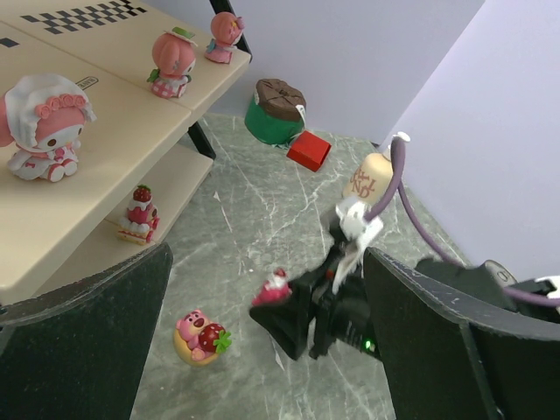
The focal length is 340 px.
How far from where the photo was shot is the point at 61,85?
19.3 centimetres

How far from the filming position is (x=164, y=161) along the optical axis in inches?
23.15

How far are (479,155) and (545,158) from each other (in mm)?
144

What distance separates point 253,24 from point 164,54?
48.8 cm

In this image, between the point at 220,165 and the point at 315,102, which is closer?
the point at 220,165

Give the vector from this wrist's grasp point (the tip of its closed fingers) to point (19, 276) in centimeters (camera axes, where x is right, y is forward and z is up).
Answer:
(-12.3, 1.9, -1.4)

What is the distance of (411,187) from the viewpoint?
3.377ft

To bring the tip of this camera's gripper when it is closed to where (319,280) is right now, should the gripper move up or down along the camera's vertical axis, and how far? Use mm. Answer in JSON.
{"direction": "down", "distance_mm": 44}

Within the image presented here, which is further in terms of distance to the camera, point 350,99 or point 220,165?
point 350,99

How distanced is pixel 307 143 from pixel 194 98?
0.525m

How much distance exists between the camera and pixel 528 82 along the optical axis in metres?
0.764

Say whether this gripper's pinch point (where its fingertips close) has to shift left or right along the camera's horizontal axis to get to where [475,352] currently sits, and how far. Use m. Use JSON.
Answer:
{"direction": "right", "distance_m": 0.043}

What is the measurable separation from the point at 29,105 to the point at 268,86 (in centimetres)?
65.8

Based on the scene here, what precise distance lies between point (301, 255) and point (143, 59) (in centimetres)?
38.5

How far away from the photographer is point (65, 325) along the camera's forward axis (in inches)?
3.07

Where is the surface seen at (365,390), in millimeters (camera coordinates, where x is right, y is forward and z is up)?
(119, 465, -244)

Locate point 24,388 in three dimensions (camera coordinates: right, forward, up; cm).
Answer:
(-5.0, 6.7, -3.5)

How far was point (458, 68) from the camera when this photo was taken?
0.902 meters

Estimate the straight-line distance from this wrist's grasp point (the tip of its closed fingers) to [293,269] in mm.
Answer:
431

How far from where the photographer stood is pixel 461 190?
897 millimetres

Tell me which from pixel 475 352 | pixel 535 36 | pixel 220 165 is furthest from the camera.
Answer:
pixel 535 36

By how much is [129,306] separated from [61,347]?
1.32 inches

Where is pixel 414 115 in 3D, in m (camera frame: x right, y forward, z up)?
(0.407, 1.023, 0.292)

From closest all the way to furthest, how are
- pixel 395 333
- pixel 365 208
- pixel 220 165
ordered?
pixel 395 333, pixel 365 208, pixel 220 165

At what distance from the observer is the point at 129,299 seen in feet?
0.361

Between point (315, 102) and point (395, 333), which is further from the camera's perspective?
point (315, 102)

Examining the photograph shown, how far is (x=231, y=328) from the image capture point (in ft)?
1.481
